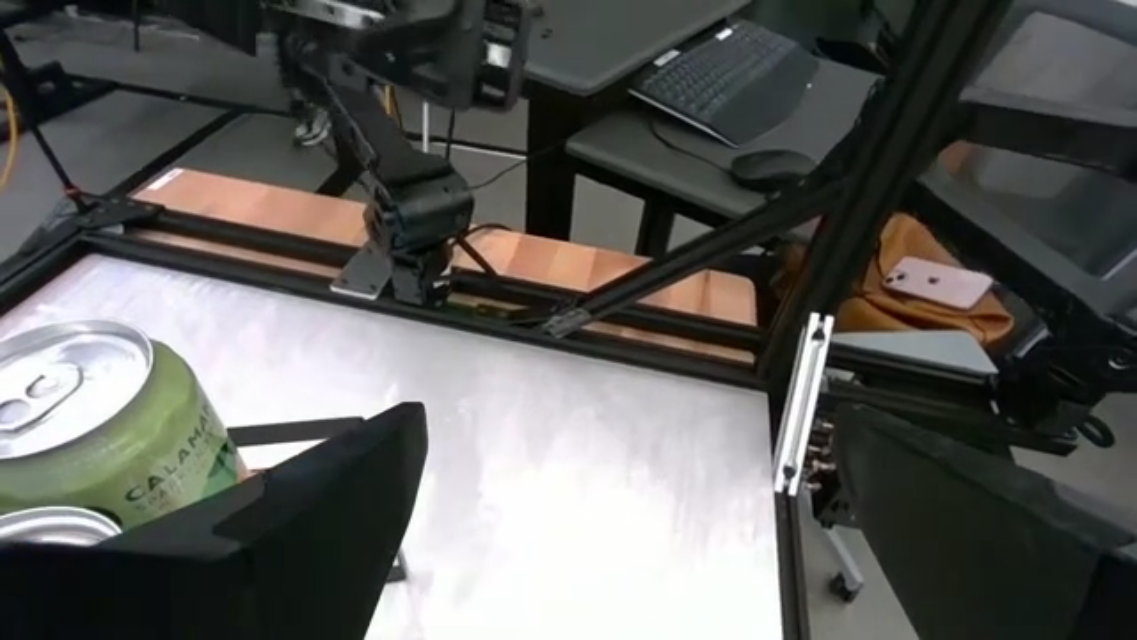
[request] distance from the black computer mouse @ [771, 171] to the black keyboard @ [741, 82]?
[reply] Close to 0.245 meters.
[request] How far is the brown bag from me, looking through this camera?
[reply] It's 0.930 meters away.
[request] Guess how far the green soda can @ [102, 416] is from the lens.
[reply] It's 0.165 meters away.
